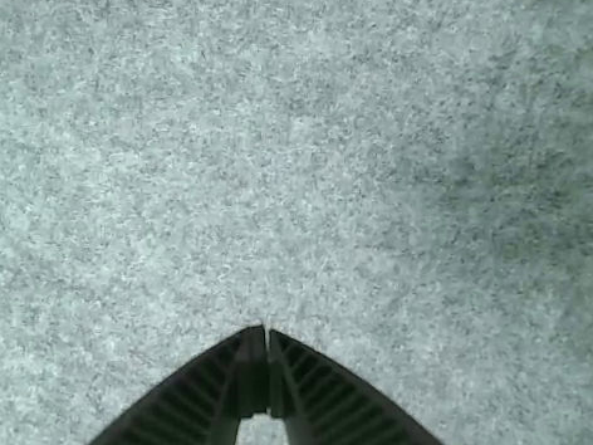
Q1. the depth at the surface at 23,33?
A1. Somewhere near 222 mm.

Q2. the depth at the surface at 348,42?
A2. Somewhere near 204 mm.

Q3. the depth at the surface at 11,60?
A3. Somewhere near 224 mm.

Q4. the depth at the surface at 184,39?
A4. Somewhere near 212 mm.

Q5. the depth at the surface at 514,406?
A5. Somewhere near 205 mm.

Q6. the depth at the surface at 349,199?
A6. Somewhere near 208 mm.

